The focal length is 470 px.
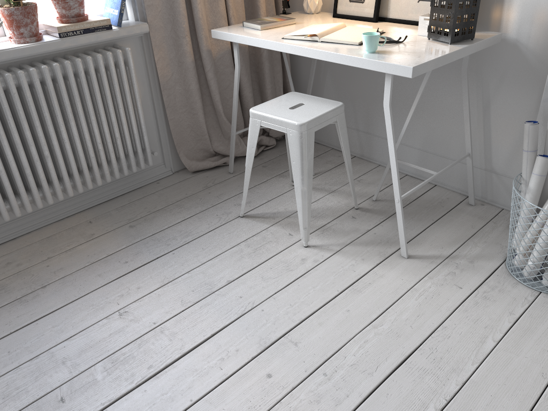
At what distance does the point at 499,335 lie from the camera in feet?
5.13

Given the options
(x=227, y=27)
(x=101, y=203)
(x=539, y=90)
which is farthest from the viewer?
(x=101, y=203)

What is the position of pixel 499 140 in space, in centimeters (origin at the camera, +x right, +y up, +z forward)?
(101, 28, 212)

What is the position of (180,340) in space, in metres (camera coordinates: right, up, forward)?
(-0.32, -0.46, 1.61)

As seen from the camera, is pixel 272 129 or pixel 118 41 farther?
pixel 272 129

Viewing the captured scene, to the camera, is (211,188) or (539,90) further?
(211,188)

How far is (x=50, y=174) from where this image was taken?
6.94ft

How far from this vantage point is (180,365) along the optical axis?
152 cm

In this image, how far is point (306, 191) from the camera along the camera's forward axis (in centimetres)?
194

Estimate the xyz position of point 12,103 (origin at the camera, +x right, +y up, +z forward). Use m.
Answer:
(-1.07, 0.41, 1.94)

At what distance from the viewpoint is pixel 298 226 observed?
7.11 feet

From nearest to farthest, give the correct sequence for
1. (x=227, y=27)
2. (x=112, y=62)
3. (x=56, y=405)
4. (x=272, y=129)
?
(x=56, y=405) < (x=112, y=62) < (x=227, y=27) < (x=272, y=129)

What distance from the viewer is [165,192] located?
2505 mm

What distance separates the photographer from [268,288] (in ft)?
5.95

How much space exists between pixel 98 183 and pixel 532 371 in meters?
1.93

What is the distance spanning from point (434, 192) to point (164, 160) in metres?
1.45

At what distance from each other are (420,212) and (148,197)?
136 cm

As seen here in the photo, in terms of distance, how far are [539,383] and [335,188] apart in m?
1.31

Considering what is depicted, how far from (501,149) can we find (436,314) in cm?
91

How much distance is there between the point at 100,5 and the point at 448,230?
192 cm

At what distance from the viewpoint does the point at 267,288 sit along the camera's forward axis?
1.82 metres

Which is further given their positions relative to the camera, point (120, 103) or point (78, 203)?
point (78, 203)

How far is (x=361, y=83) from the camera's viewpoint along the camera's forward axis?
2.56 meters
